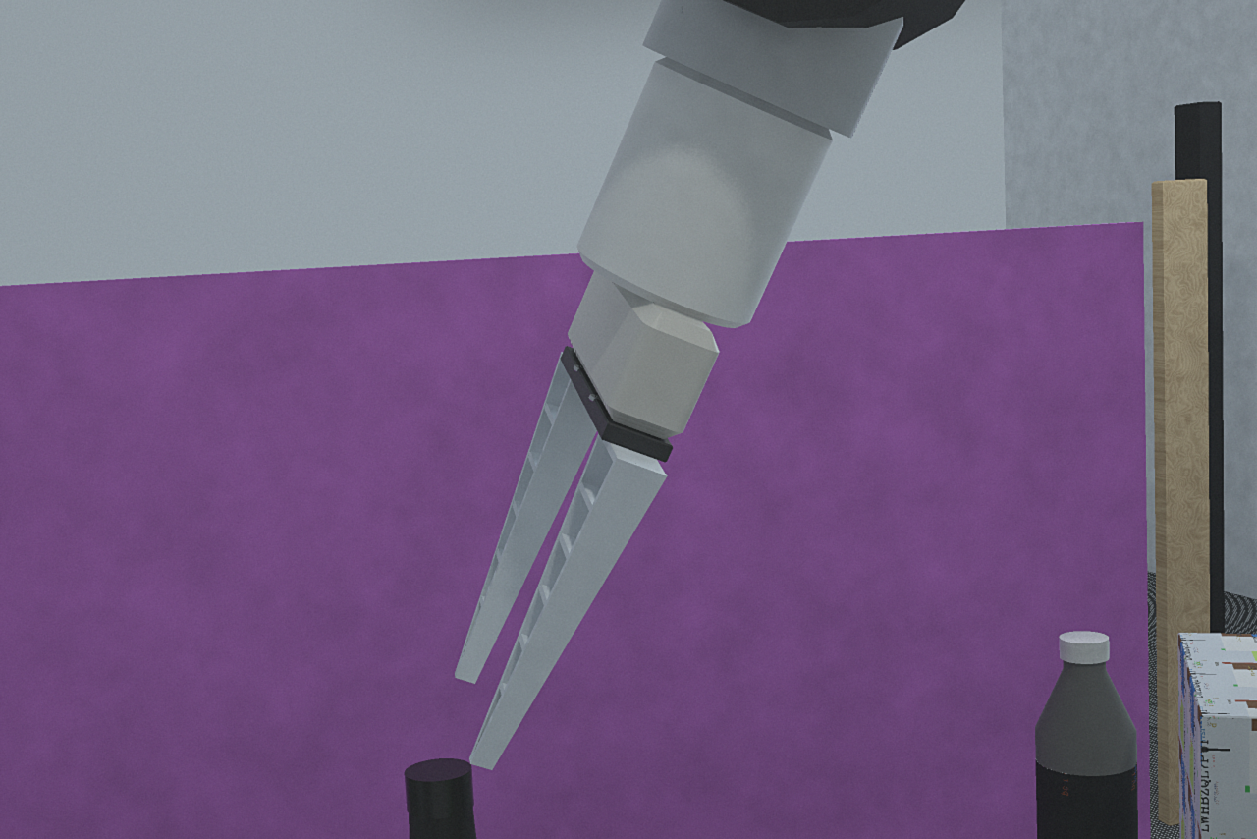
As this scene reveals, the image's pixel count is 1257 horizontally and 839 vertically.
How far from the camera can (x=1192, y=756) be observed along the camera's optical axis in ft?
2.726

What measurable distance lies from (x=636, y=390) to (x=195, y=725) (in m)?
0.744

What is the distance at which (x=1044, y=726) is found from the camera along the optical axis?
99.6cm

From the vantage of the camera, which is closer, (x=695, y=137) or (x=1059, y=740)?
(x=695, y=137)

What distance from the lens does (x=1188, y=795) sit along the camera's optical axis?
0.864 meters

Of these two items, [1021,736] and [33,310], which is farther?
[1021,736]

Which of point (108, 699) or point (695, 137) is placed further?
point (108, 699)

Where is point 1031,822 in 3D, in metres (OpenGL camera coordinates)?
(0.341, -0.341, -1.344)

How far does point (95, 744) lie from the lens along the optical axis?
111.1 centimetres

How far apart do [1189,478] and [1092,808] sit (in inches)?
93.40

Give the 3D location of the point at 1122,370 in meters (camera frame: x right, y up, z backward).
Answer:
(0.412, 0.041, -1.326)

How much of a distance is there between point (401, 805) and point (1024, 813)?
53.0 centimetres

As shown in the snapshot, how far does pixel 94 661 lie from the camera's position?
1105 millimetres

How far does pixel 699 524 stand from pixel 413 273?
11.51 inches

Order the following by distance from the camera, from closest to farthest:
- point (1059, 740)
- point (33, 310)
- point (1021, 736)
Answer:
point (1059, 740) < point (33, 310) < point (1021, 736)

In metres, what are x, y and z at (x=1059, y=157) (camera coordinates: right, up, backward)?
(1.555, 0.945, -5.742)

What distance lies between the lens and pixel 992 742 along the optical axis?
4.347 ft

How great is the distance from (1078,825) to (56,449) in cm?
71.4

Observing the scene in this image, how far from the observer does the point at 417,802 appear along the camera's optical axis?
69.6 cm

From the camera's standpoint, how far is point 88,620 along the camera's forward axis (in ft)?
3.613

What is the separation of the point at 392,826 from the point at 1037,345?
0.637 metres

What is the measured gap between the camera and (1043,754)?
0.995m

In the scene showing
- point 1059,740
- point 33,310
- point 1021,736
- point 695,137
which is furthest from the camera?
point 1021,736
